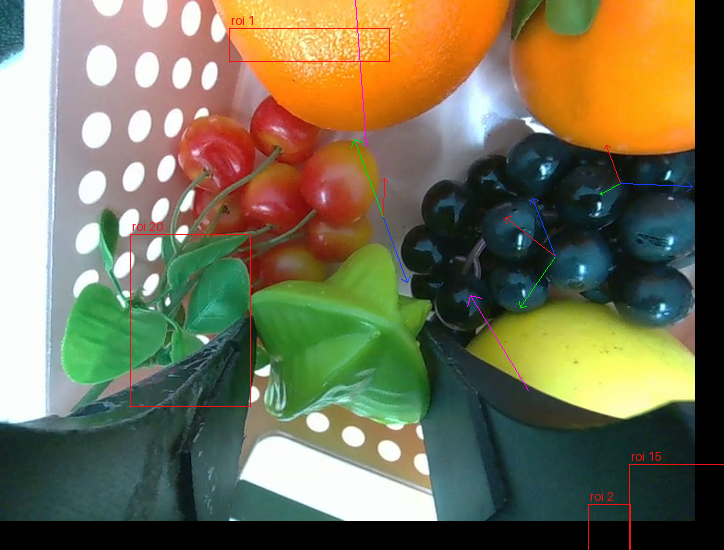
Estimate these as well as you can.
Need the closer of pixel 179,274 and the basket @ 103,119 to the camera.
The basket @ 103,119.

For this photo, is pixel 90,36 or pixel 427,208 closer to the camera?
Pixel 90,36.

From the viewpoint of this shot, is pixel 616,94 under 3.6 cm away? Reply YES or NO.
NO.

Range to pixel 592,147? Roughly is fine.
Approx. 11 cm.

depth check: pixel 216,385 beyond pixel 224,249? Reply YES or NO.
NO.

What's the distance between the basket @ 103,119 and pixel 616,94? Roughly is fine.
Approx. 12 cm.

